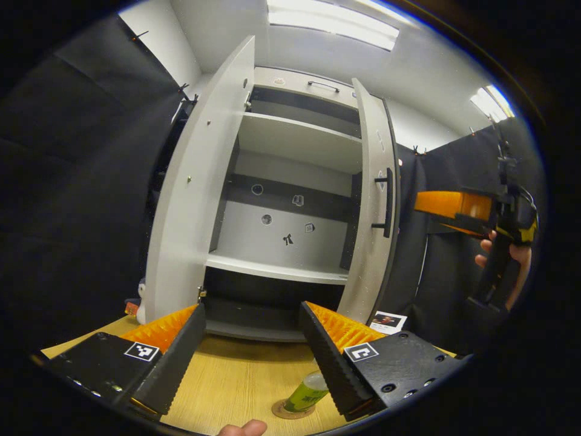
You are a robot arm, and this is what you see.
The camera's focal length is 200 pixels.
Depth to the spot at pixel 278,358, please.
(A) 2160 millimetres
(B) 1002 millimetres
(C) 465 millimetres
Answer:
C
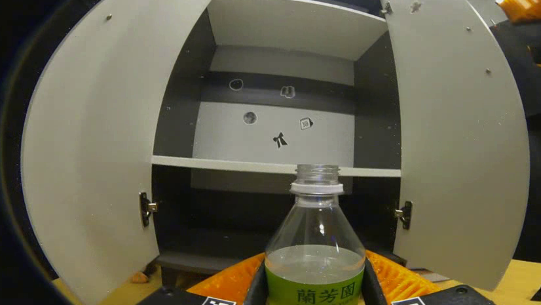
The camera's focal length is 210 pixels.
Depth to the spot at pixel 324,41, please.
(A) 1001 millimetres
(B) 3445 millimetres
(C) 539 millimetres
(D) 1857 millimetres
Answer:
C
